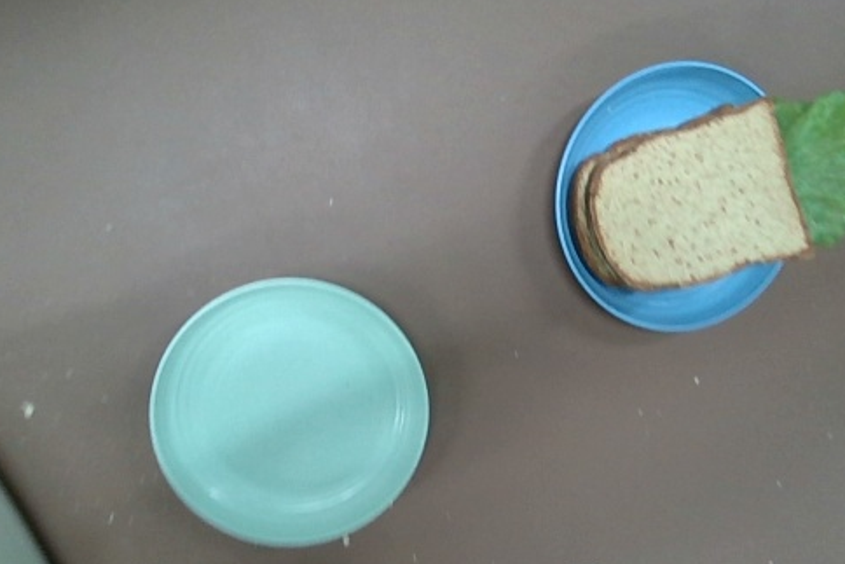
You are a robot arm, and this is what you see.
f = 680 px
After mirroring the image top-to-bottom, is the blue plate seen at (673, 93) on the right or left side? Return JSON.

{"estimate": "right"}

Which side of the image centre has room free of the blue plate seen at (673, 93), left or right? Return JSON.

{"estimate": "left"}

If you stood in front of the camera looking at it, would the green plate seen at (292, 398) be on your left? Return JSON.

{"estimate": "no"}

